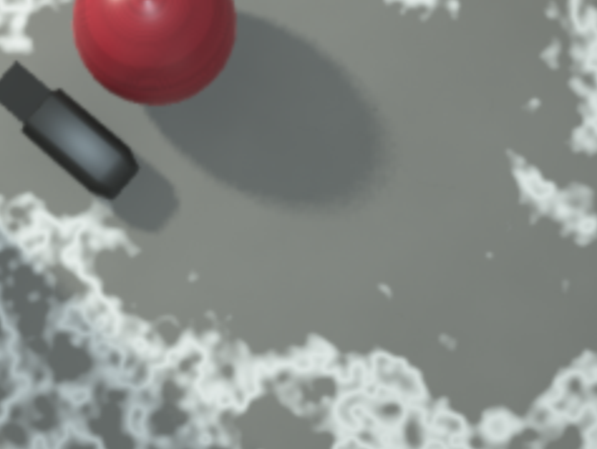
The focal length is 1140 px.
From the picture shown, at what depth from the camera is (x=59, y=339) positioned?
1.326ft

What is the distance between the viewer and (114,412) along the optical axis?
40.1 cm

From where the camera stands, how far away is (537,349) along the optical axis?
408 millimetres

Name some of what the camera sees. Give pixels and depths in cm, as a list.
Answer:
- plug (66, 132): 39.8 cm
- ball (154, 21): 36.4 cm

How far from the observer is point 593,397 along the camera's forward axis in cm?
40.6

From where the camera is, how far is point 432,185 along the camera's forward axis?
1.363ft

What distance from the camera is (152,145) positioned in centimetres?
41.5
